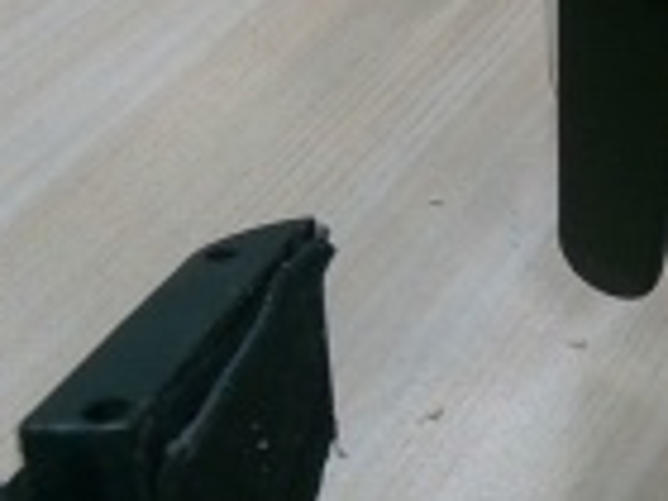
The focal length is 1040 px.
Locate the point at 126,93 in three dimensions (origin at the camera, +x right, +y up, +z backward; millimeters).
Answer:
(-37, 30, -211)

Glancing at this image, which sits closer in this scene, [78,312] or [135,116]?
[78,312]

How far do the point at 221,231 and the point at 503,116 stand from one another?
0.053 m

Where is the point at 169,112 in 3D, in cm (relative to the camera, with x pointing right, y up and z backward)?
(-2.9, 2.6, -20.5)

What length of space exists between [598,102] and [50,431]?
0.240 feet

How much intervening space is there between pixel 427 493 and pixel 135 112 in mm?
95

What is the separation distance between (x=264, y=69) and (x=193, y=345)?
5.38 inches

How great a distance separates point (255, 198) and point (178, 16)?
0.052m

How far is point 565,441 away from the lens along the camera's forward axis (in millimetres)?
151

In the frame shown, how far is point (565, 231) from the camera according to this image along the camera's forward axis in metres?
0.138

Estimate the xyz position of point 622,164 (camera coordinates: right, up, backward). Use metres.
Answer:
(0.035, 0.010, -0.123)

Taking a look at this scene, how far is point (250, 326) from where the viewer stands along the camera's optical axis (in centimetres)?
8.3

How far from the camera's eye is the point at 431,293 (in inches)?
6.71

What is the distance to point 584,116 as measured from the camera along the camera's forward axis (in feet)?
0.398

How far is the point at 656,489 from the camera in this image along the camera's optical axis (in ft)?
0.472

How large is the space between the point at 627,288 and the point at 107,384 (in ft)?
0.274

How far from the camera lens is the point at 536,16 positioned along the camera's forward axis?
20.3 centimetres

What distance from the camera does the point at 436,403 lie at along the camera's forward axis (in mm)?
159

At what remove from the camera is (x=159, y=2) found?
0.736 feet
